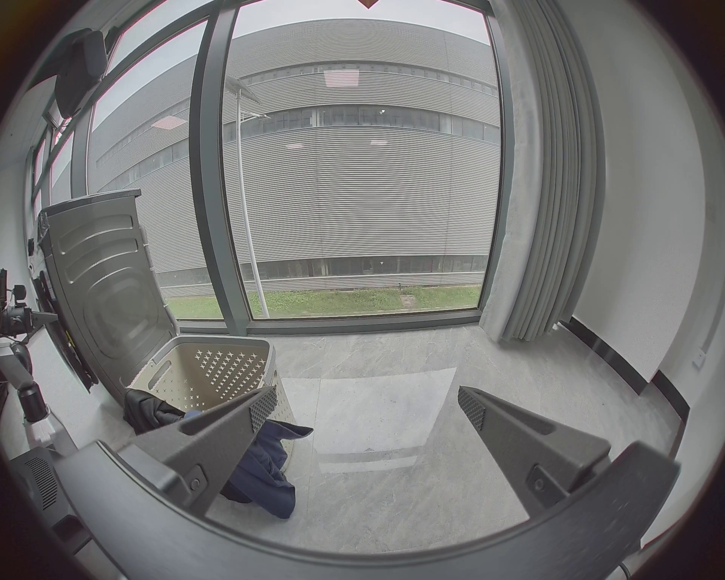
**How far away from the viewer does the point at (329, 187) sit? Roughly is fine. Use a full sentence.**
From where the picture was taken, the point at (329, 187) is about 823 mm away.

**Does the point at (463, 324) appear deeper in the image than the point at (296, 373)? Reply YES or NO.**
YES

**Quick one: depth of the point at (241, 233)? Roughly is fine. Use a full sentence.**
The point at (241, 233) has a depth from the camera of 871 mm.

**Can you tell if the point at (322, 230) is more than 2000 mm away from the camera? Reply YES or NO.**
NO

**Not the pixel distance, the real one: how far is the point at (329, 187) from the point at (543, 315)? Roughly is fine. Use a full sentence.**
Measured point to point, the point at (329, 187) and the point at (543, 315) are 1277 mm apart.

